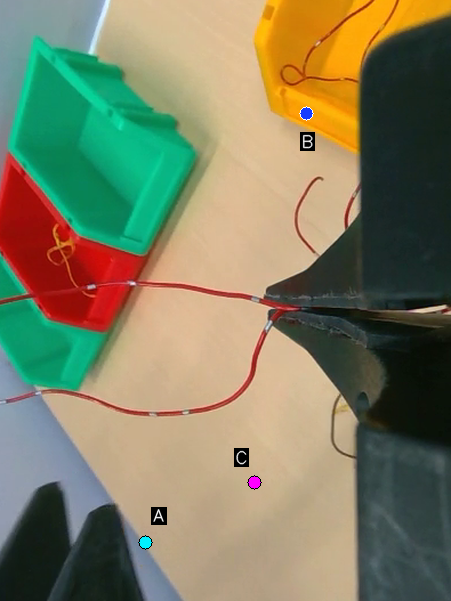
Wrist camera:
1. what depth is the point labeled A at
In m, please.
0.618 m
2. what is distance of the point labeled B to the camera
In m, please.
0.301 m
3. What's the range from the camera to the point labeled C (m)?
0.463 m
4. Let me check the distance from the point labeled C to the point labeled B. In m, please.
0.353 m
